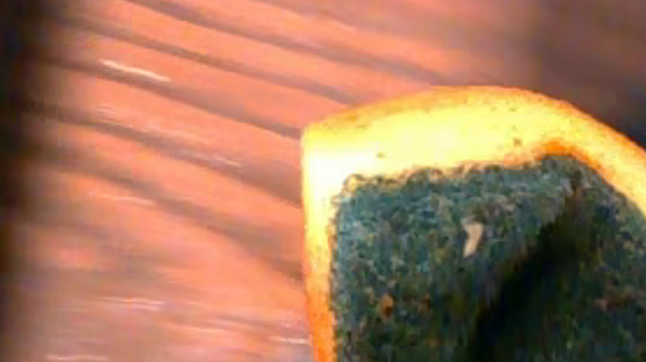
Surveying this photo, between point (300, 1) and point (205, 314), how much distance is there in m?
0.078

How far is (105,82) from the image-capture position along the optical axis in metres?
0.197

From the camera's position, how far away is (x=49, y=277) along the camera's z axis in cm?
20.0

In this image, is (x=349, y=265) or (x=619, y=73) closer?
(x=349, y=265)

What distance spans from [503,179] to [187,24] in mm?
135

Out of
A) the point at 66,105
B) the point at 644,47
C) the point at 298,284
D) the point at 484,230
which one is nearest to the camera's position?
the point at 484,230

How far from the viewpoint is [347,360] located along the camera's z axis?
7.2cm

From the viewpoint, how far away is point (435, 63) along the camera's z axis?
0.170m

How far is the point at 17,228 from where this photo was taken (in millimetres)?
202

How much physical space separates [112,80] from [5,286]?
0.059m

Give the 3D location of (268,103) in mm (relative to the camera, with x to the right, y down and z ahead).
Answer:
(-12, -18, 183)

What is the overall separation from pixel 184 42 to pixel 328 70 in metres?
0.038

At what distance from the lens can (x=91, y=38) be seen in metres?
0.198

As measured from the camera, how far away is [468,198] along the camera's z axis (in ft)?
0.231

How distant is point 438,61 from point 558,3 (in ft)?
0.098

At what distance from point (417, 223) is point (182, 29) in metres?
0.134

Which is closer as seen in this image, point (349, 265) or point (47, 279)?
point (349, 265)

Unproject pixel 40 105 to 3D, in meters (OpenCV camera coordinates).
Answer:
(-0.070, -0.019, 0.201)

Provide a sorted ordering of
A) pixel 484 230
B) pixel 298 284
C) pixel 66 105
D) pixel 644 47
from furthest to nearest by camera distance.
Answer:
1. pixel 66 105
2. pixel 298 284
3. pixel 644 47
4. pixel 484 230

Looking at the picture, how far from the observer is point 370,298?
0.070 metres

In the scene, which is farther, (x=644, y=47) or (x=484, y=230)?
(x=644, y=47)

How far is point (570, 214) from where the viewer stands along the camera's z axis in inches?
2.83

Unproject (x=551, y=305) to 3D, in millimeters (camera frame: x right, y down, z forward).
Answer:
(23, 12, 73)
